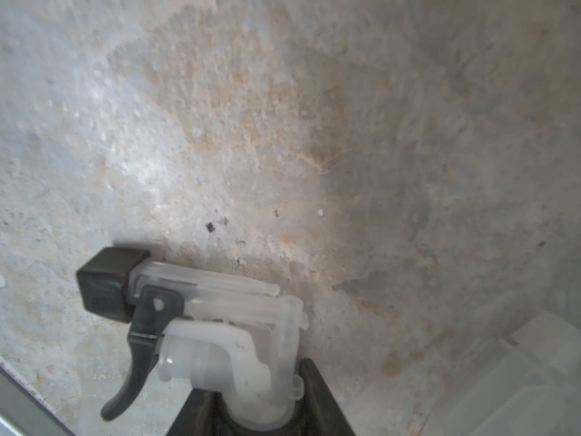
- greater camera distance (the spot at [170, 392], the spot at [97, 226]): spot at [170, 392]
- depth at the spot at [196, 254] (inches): 3.0
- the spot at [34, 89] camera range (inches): 2.3
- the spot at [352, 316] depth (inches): 3.6
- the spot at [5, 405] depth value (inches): 3.2
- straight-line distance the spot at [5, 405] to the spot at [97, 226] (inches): 3.5
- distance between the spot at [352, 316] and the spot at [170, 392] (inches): 3.1
